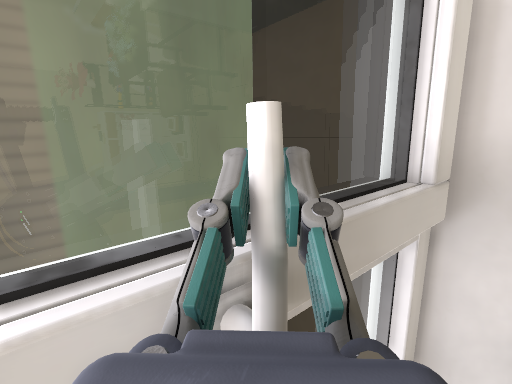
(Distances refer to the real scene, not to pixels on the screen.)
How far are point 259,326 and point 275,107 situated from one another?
9.9 cm

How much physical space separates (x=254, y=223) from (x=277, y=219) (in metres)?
0.01

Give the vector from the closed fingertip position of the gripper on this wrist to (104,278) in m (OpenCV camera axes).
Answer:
(-0.088, 0.051, 0.019)

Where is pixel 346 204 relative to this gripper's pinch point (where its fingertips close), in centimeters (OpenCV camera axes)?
(9.0, 1.7, 16.0)

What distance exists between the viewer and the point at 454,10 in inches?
13.19

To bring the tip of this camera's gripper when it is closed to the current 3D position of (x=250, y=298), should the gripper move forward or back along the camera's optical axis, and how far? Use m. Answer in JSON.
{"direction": "forward", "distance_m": 0.038}

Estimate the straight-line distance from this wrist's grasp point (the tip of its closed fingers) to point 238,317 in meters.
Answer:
0.08

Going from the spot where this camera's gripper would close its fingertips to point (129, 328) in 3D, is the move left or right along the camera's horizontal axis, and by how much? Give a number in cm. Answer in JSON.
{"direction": "left", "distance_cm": 6.7}

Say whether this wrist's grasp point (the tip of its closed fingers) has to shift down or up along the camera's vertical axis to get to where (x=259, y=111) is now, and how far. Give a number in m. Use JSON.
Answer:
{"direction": "up", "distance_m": 0.029}

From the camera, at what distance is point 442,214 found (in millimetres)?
417

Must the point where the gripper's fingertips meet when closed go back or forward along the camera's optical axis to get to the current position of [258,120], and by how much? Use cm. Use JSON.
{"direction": "back", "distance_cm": 2.3}

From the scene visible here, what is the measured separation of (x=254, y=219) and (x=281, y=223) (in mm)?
12

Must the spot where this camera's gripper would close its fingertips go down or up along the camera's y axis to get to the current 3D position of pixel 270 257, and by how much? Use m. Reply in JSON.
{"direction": "down", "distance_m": 0.032}

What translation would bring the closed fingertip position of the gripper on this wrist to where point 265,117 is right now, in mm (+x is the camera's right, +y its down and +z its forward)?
(-1, -26, -23)

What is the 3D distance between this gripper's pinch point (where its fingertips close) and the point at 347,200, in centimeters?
20.1

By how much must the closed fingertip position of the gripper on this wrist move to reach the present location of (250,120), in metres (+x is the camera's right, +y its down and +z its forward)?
(-0.007, -0.026, -0.020)

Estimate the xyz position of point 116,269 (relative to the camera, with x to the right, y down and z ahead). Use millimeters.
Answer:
(-81, 45, 165)

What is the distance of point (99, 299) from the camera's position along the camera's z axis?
0.14m

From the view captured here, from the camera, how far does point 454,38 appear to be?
1.127ft

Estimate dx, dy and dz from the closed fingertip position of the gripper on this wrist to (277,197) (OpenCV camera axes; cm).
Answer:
(0.4, 0.6, -1.7)
